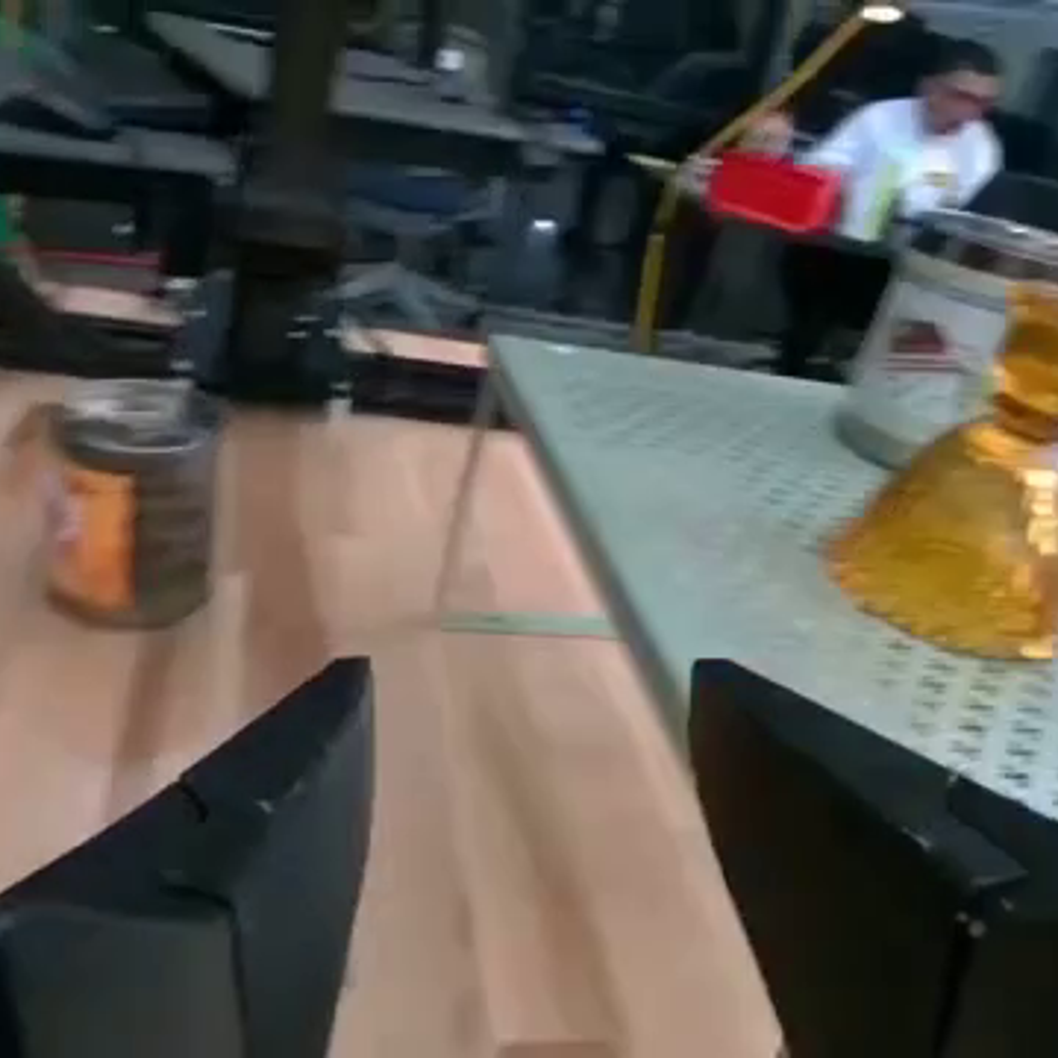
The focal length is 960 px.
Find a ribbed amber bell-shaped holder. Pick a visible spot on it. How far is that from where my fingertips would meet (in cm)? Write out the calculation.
Where the fingertips would meet: at (555, 699), depth: about 10.9 cm
Ribbed amber bell-shaped holder: at (953, 559), depth: about 26.1 cm
Ahead = object depth - fingertip depth = 26.1 - 10.9 = 15.2 cm
Right of the fingertips: about 12.4 cm
Down from the fingertips: about -1.2 cm
Distance = sqrt(ahead^2 + right^2 + down^2) = sqrt(15.2^2 + 12.4^2 + (-1.2)^2) = 19.7 cm
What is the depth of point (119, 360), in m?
0.656
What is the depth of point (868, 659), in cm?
24.7
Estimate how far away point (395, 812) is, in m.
0.374
